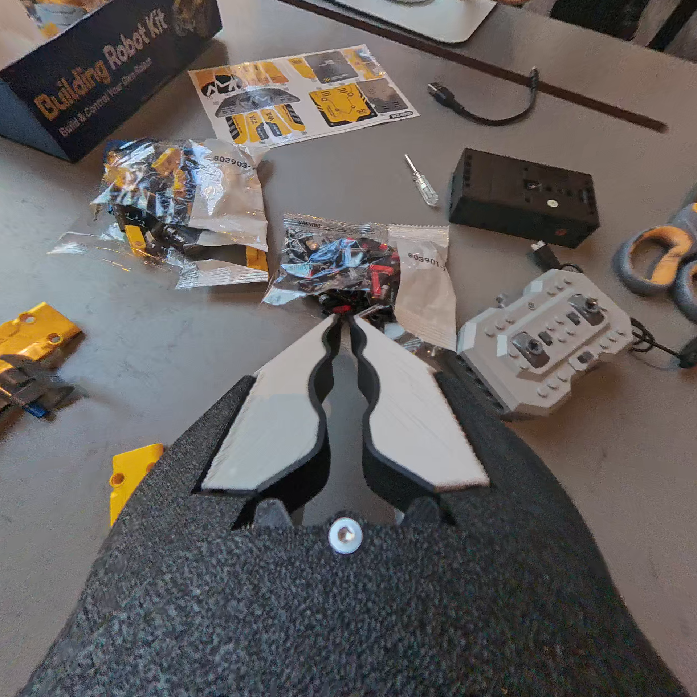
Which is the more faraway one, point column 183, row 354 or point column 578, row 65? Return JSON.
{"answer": "point column 578, row 65"}
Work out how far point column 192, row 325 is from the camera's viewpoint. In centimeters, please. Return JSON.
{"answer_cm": 19}
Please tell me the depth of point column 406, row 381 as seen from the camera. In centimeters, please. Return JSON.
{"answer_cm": 9}
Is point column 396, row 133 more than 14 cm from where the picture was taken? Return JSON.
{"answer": true}
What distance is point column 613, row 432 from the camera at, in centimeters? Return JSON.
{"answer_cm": 18}
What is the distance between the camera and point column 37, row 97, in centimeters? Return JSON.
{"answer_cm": 19}
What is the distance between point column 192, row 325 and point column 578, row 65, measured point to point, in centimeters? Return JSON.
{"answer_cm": 51}
